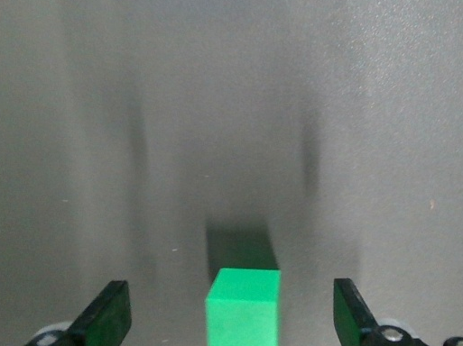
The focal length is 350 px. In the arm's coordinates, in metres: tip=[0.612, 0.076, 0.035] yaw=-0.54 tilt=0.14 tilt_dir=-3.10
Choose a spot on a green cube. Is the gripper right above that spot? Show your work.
Green cube: pixel (245, 315)
Spot straight below the gripper: (238, 285)
Gap right in the image ≈ 0.004 m
Gap up in the image ≈ -0.011 m
Image right, in the arm's axes = (cos(yaw), sin(yaw)) = (cos(-0.54), sin(-0.54)) = (0.858, -0.514)
Image up, in the arm's axes = (-sin(yaw), cos(yaw)) = (0.514, 0.858)
Move = gap right · image right + gap up · image up = 0.004 · (0.858, -0.514) + (-0.011) · (0.514, 0.858) = (-0.002, -0.011) m
Goal = tip + move = (0.612, 0.076) + (-0.002, -0.011) = (0.610, 0.065) m
Distance to move = √((-0.002)² + (-0.011)²) = 0.011 m
Lined up (within 0.02 m)? 0.011 < 0.02, so yes
